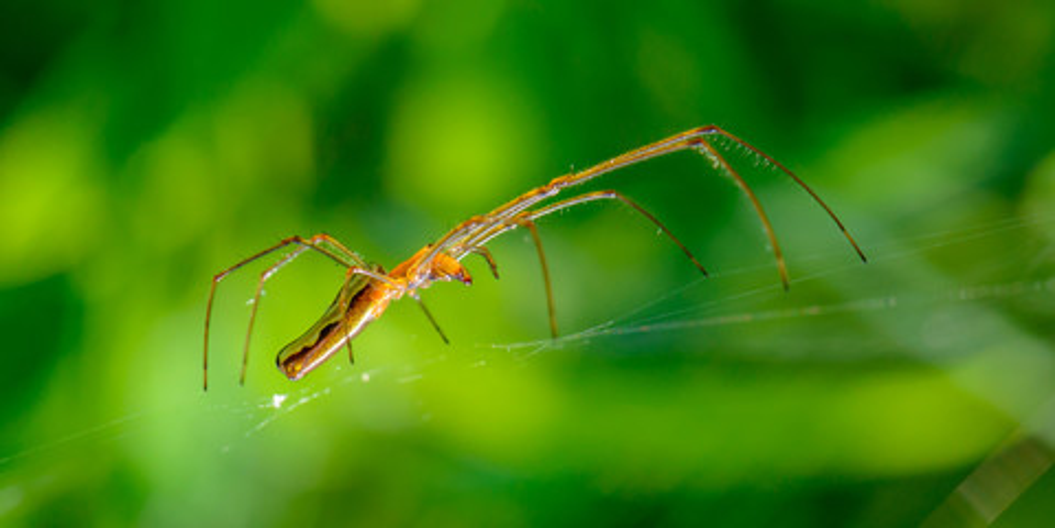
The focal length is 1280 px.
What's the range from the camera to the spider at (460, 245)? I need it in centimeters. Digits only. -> 8.3
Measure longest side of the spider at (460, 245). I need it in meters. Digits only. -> 0.038
